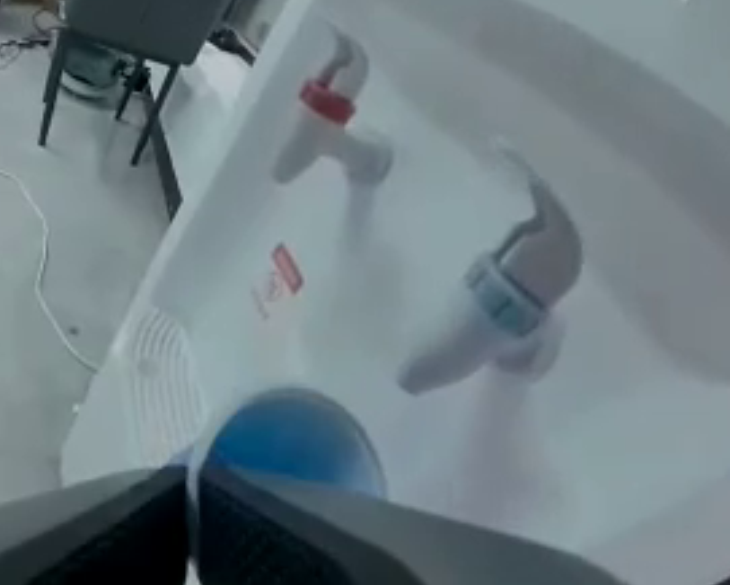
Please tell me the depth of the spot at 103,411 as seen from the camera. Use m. 0.357 m or so.
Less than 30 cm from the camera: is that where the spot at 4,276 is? no
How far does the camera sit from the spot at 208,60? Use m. It's 1.166 m away.
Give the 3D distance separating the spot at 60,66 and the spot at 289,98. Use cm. That's roughly 101.5 cm.
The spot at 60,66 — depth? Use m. Looks like 0.750 m.
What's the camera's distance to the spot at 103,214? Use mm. Roughly 888 mm.
